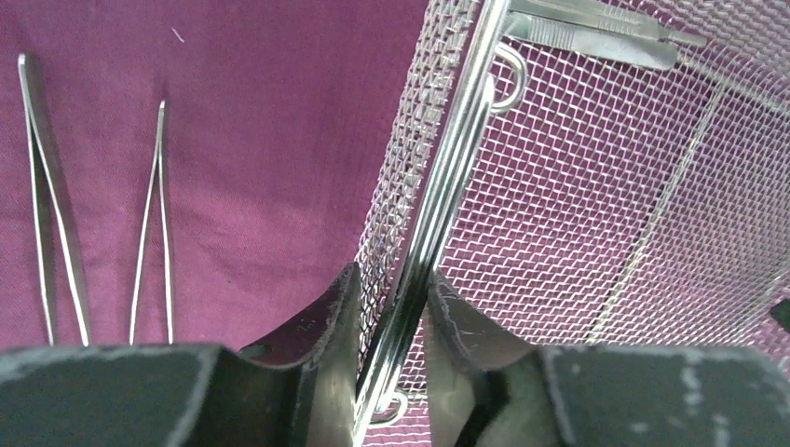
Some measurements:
What's the straight-line gap from fingertip to the tweezers at [50, 196]? [inches] 4.8 inches.
